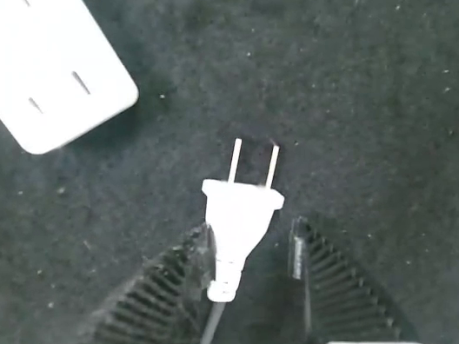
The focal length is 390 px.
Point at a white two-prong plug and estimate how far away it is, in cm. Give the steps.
Position in the image: (242, 213)
Opposite edges: (205, 221), (271, 218)
Span in the image = √((271 − 205)² + (221 − 218)²) = 66 px
True span ≈ 2.0 cm
Distance = focal length × true span ÷ span in the image = 390 × 2.0 ÷ 66 = 11.8 cm
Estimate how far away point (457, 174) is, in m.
0.14
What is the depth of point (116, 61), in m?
0.09
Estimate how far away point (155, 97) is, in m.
0.11
